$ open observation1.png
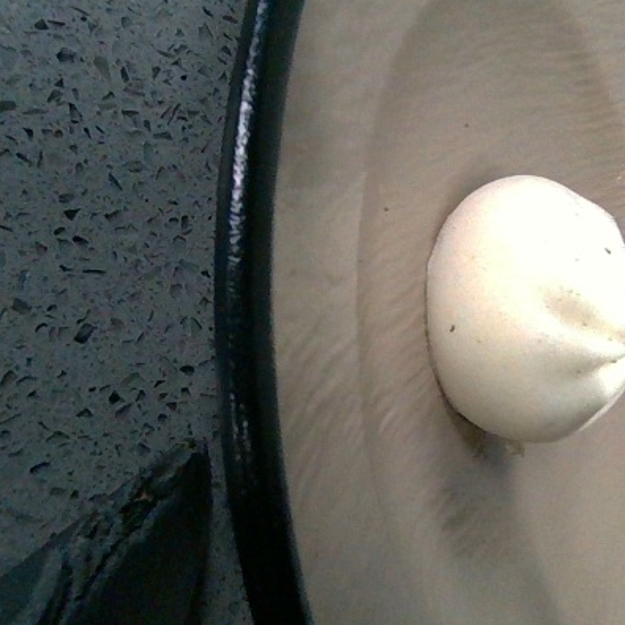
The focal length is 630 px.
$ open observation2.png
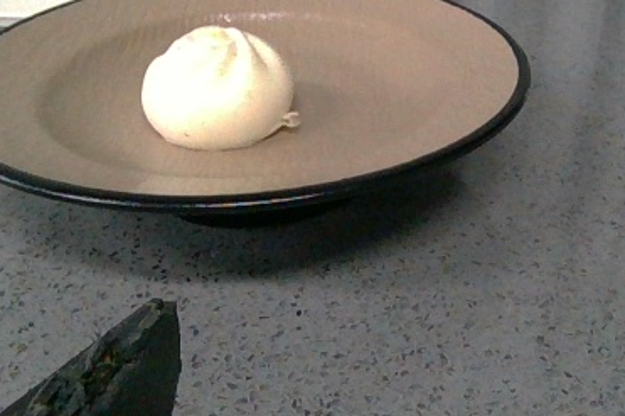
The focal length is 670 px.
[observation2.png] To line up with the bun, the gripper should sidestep left.
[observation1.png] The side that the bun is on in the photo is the right.
